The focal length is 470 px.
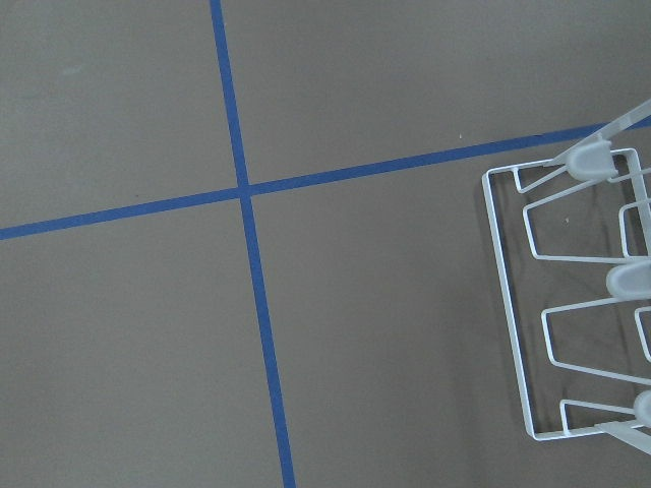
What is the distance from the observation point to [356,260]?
16.45 inches

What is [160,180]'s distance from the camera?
0.432 meters

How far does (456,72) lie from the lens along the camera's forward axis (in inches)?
16.99

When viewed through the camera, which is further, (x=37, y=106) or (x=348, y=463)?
(x=37, y=106)

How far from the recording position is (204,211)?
1.403ft

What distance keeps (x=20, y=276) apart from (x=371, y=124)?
348 mm

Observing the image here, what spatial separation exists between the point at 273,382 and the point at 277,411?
2.4 centimetres

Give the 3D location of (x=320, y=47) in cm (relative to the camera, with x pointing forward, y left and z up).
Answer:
(43.9, 0.4, 18.5)

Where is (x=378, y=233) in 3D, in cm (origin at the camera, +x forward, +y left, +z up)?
(41.9, -4.7, 1.1)

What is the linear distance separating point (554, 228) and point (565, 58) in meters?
0.157

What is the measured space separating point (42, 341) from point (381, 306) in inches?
12.02

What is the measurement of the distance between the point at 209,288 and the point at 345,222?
0.135 metres

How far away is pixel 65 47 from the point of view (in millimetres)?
449

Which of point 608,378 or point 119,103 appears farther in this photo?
point 119,103

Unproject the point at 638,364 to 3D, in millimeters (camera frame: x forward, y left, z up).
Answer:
(399, -266, -101)

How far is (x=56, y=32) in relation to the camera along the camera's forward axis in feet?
1.479

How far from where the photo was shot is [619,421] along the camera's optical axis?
1.296 feet

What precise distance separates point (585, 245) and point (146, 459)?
0.424m

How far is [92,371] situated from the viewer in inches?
16.44

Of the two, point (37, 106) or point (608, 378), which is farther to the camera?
point (37, 106)

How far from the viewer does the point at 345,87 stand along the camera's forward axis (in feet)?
1.424
